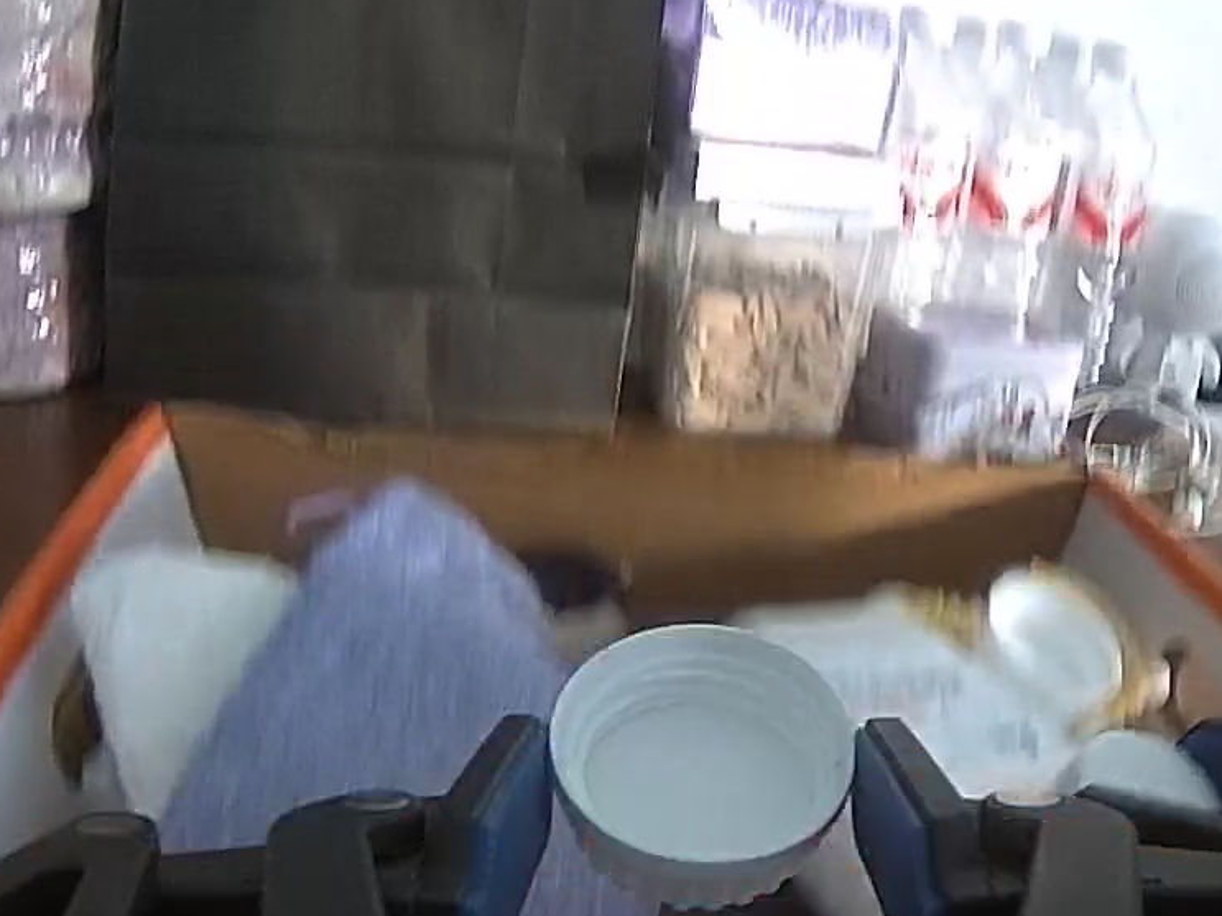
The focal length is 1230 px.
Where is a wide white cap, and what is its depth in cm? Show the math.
Pixel: (703, 768)
Opposite edges: (556, 700), (831, 826)
Apparent size = √((831 − 556)² + (826 − 700)²) = 302 px
Actual size ≈ 3.5 cm
Depth = focal length × actual size ÷ apparent size = 1230 × 3.5 ÷ 302 = 14.3 cm
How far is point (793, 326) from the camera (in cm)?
60.4
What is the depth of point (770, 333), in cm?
60.2
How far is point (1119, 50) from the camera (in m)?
0.674
